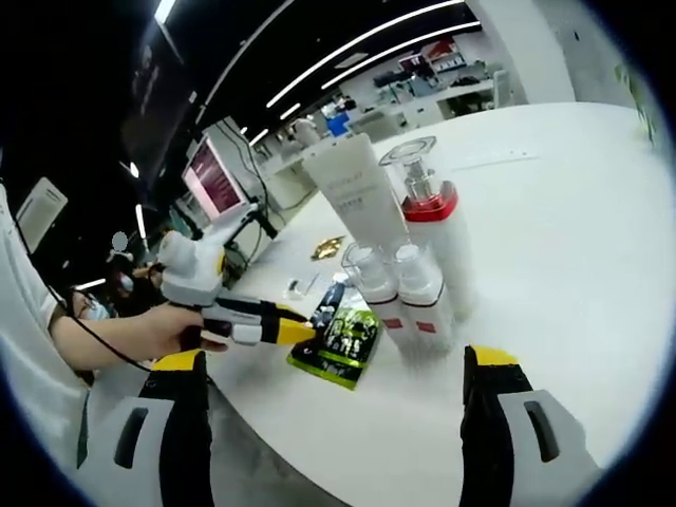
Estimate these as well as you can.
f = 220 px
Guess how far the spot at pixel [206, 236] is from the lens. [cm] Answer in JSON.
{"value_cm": 72.4}
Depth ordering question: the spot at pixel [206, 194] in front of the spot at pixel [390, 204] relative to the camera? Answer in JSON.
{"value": false}
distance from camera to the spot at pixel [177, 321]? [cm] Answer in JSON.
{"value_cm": 19.4}
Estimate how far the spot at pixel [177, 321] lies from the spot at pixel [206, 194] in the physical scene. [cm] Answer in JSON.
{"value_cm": 60.1}
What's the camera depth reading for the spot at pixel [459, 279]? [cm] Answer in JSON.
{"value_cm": 16.4}
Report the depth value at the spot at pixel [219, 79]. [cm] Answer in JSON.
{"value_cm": 237.8}
